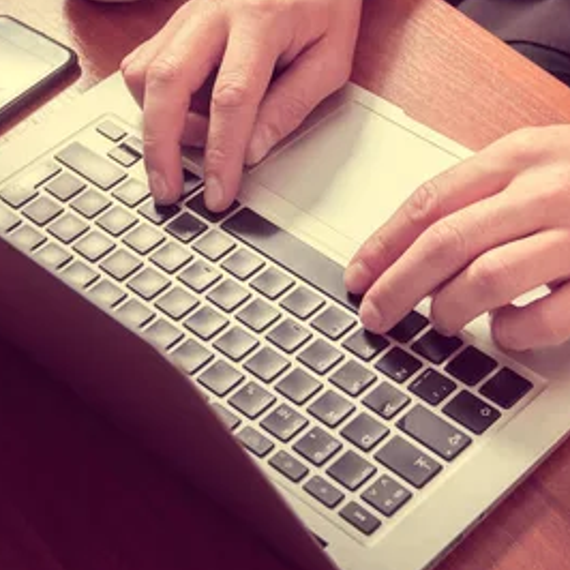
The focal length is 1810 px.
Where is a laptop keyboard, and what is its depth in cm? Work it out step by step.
Location: (260, 328)
Endpoints: (24, 170), (453, 461)
Apparent span = √((453 − 24)² + (461 − 170)²) = 518 px
Physical span ≈ 23.2 cm
Distance from the camera = focal length × physical span / apparent span = 1810 × 23.2 / 518 = 81.1 cm
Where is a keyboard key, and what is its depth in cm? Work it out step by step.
Location: (290, 253)
Endpoints: (234, 215), (356, 305)
Apparent span = √((356 − 234)² + (305 − 215)²) = 152 px
Physical span ≈ 7.1 cm
Distance from the camera = focal length × physical span / apparent span = 1810 × 7.1 / 152 = 84.5 cm
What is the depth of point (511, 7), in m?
1.17
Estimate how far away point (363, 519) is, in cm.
74.9
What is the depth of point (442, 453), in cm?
76.5
